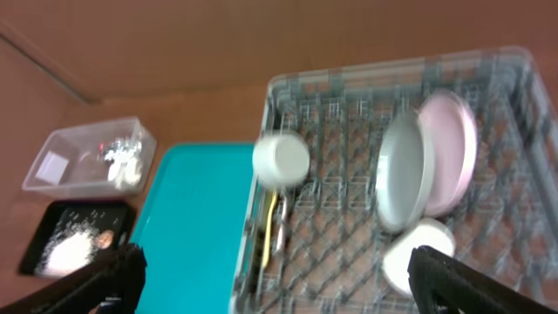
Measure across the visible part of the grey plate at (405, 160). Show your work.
Physical size ≈ 17.9 cm
Edges: (400, 230), (410, 111)
Size in pixels = √((410 − 400)² + (230 − 111)²) = 119 px
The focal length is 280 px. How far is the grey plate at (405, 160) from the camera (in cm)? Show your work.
Distance from the camera = focal length × physical size / size in pixels = 280 × 17.9 / 119 = 42.1 cm
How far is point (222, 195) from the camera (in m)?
0.655
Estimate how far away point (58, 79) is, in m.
0.978
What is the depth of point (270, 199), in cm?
57.0
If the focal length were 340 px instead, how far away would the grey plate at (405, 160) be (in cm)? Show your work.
Distance from the camera = focal length × physical size / size in pixels = 340 × 17.9 / 119 = 51.1 cm
